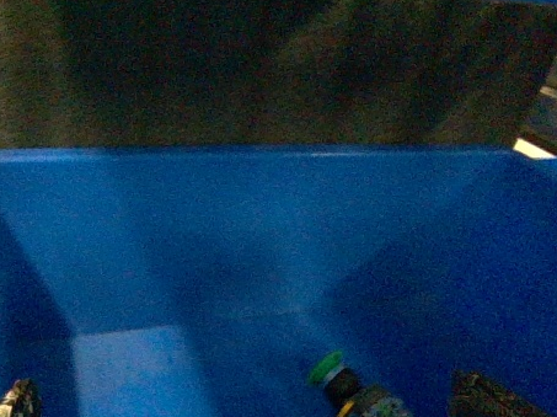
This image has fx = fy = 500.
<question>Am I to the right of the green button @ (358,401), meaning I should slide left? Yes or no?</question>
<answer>No</answer>
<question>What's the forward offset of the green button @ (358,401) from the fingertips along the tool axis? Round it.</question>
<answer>8 inches</answer>
